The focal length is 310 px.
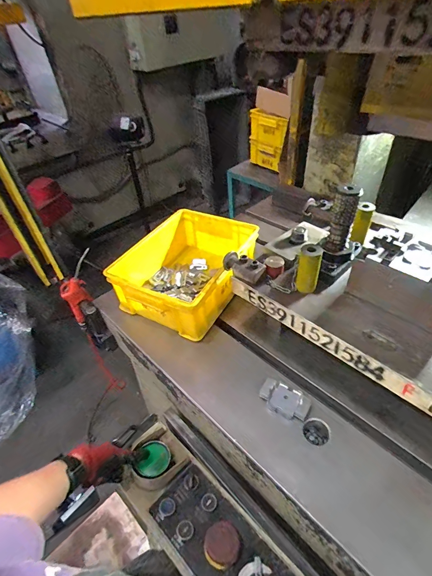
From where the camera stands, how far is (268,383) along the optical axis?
0.607m

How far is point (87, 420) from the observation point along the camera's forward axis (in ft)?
5.657

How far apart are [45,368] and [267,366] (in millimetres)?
1693

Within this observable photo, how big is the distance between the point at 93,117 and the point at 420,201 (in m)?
1.784

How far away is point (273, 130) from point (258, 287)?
1249 mm

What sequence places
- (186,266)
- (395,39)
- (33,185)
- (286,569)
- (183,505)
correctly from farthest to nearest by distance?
(33,185)
(186,266)
(183,505)
(286,569)
(395,39)

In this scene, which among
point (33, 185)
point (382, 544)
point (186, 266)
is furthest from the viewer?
point (33, 185)

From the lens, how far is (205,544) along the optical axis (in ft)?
1.791

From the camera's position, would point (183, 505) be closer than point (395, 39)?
No

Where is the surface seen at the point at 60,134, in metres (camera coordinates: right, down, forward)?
(-1.111, -1.097, 2.240)

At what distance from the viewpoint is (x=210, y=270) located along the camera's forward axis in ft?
2.994

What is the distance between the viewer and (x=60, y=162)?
2000 mm

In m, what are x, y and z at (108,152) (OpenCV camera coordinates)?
(-0.734, -0.921, 2.126)

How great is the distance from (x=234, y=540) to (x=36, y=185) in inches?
83.47

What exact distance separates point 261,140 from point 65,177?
1221 mm

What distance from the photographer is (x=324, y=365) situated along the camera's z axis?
0.643m

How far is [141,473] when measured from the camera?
0.614 m

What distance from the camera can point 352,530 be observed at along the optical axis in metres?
0.466

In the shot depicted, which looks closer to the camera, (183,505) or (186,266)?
(183,505)

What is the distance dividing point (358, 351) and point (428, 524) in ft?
0.799

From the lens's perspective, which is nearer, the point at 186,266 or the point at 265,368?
the point at 265,368

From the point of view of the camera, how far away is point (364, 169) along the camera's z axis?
40.69 inches

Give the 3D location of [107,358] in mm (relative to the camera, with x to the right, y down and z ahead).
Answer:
(-636, 412, 1834)
